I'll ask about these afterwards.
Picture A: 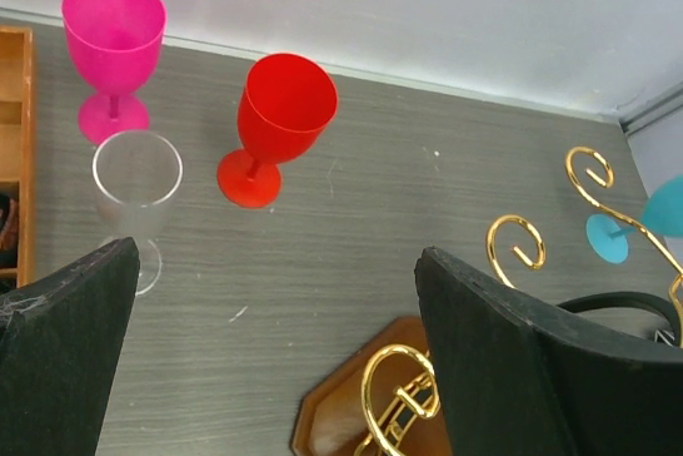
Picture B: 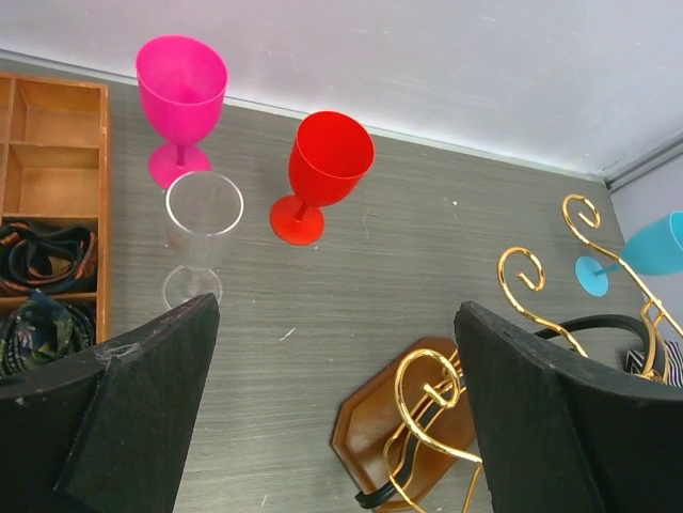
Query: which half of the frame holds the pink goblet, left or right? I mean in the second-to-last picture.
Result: left
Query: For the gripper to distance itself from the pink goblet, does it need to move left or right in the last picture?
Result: right
